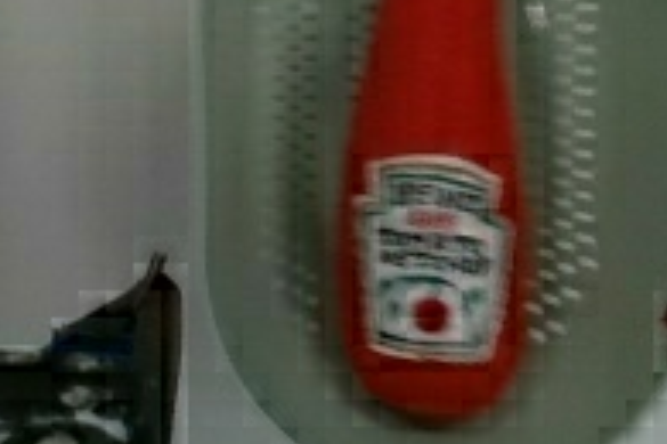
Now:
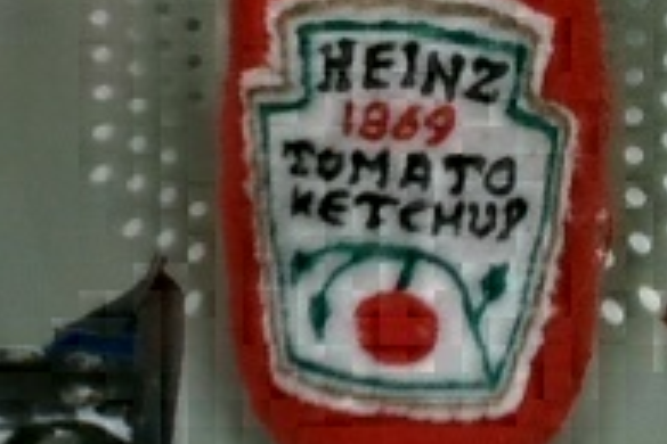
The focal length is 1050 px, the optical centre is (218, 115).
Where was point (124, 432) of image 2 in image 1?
on the gripper
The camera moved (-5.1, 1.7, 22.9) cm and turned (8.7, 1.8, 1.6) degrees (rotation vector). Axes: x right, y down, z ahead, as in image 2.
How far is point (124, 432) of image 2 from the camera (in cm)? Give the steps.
In image 1: it moves with the camera, so can't triangulate
Estimated depth ≈ 11.0 cm
